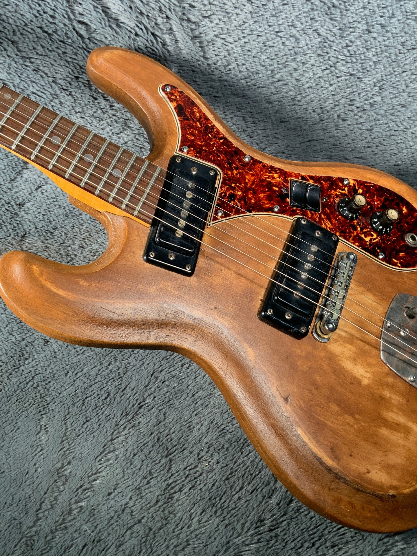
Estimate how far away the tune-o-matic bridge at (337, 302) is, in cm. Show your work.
Opposite edges: (349, 251), (321, 341)
Physical size ≈ 8.4 cm
Size in the image = sqrt((349 - 321)^2 + (341 - 251)^2) = 94 px
Focal length ≈ 620 px
Depth = focal length * physical size / size in the image = 620 * 8.4 / 94 = 55.4 cm
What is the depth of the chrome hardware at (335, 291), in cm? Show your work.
Opposite edges: (349, 251), (321, 341)
Physical size ≈ 8.3 cm
Size in the image = sqrt((349 - 321)^2 + (341 - 251)^2) = 94 px
Depth = focal length * physical size / size in the image = 620 * 8.3 / 94 = 54.7 cm
